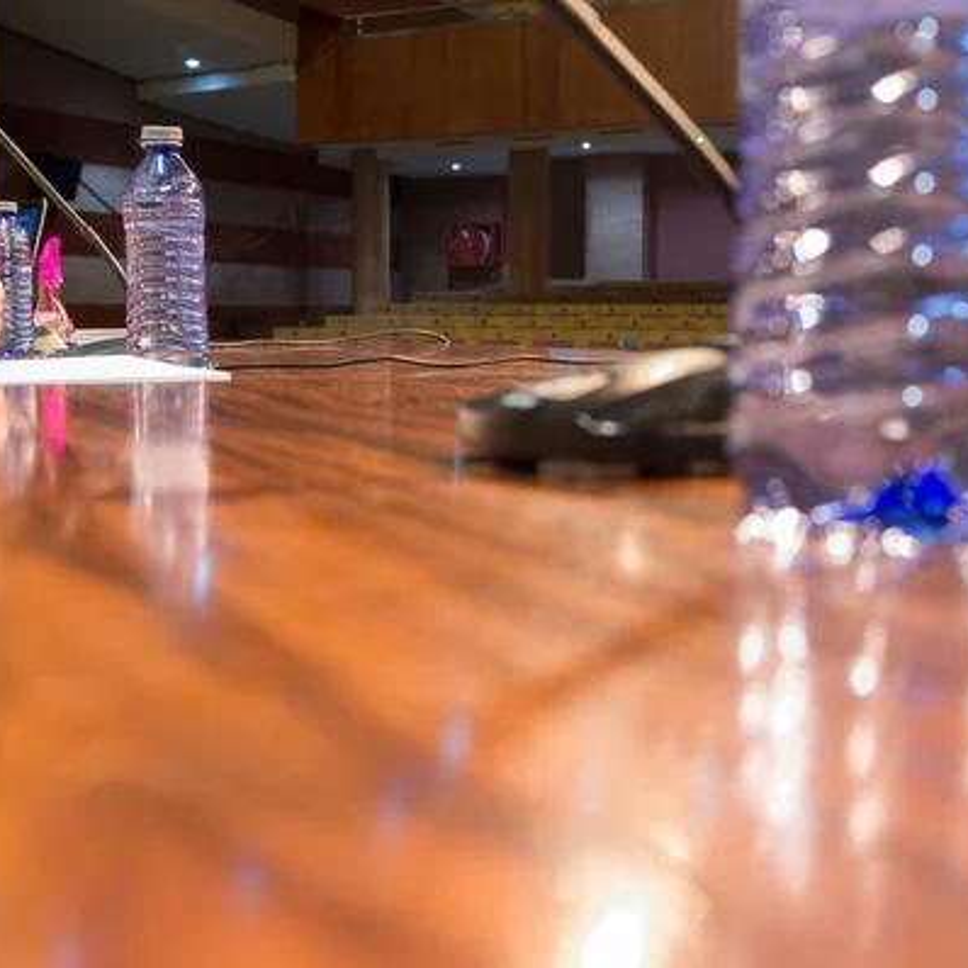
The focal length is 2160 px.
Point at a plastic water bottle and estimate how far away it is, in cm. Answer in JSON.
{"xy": [166, 254], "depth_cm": 213.5}
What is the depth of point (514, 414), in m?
1.19
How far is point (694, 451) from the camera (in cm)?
118.3
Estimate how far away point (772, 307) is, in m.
1.10
